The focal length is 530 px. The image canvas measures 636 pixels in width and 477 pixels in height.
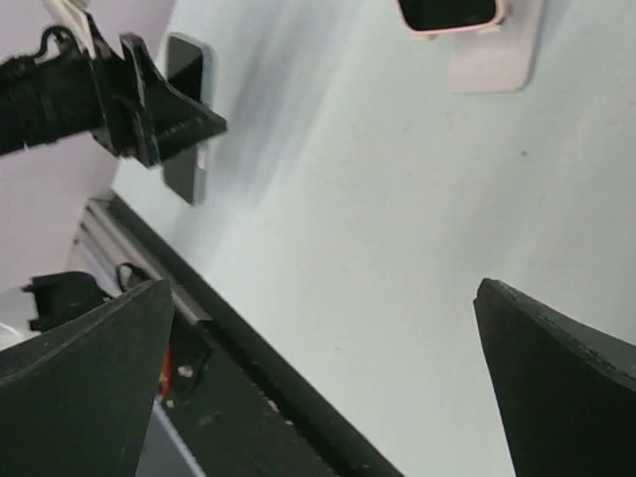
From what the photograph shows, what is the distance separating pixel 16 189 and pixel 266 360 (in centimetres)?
49.8

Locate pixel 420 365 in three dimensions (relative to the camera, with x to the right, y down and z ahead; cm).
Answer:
(7.7, 9.5, 39.5)

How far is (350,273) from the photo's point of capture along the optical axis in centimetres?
45.3

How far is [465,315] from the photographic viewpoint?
1.227 feet

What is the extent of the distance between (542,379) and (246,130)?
51.6cm

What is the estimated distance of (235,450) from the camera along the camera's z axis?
1.695 feet

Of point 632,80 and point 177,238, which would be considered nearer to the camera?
point 632,80

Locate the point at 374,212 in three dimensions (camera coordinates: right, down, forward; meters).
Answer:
(0.048, -0.022, 0.444)

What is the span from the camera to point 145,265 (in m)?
0.675

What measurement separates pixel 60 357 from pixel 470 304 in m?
0.322

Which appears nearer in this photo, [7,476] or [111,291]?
[7,476]

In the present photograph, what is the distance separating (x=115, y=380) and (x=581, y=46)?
0.353 m

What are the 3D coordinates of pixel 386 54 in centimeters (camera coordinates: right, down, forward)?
(6.0, -16.1, 45.8)

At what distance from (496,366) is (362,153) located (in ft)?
1.129

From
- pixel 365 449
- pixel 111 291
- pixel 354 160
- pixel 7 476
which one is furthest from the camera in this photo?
pixel 111 291

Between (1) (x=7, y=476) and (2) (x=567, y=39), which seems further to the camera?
(2) (x=567, y=39)

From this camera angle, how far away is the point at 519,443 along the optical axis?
0.117 metres

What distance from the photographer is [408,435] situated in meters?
0.394

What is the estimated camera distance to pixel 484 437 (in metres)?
0.353

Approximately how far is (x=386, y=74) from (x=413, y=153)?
0.267ft

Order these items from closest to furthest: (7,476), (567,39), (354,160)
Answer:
(7,476) → (567,39) → (354,160)

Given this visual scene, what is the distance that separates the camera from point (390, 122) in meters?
0.445

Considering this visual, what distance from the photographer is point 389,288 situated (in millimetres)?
423
